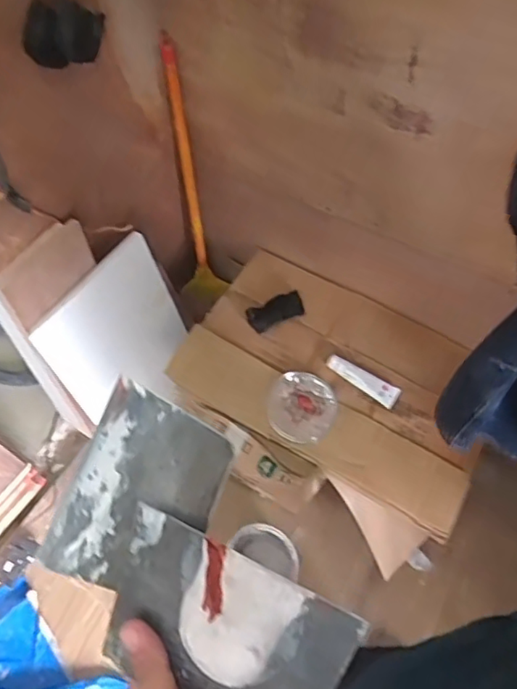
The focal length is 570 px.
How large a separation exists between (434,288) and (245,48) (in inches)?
25.99

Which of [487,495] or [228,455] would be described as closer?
[228,455]

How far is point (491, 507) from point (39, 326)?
4.105ft

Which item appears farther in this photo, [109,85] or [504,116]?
[109,85]

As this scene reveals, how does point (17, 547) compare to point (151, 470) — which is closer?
point (151, 470)

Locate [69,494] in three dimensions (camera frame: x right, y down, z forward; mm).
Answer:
(-126, 99, 381)

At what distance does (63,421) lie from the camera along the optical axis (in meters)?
1.669

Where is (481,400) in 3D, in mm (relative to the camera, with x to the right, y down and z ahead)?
(293, 73, 782)

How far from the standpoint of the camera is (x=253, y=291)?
154.1cm

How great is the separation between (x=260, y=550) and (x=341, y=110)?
1.047 metres

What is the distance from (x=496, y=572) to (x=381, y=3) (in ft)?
4.528

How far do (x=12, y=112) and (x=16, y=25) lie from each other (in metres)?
0.131

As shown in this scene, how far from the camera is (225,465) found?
1.249 ft

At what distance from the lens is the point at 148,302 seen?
4.365ft

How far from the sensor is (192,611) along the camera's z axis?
329 millimetres

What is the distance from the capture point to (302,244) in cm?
140.2

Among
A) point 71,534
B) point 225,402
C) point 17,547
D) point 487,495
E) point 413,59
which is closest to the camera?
point 71,534

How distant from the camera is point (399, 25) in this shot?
876mm

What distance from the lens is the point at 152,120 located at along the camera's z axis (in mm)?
1196

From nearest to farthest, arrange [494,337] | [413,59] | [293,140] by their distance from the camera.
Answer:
1. [494,337]
2. [413,59]
3. [293,140]

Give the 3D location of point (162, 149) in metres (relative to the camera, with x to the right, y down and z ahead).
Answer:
(-0.218, -0.442, 1.257)

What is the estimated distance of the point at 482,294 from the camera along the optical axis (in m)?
1.267

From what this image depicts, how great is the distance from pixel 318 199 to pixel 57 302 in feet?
1.963
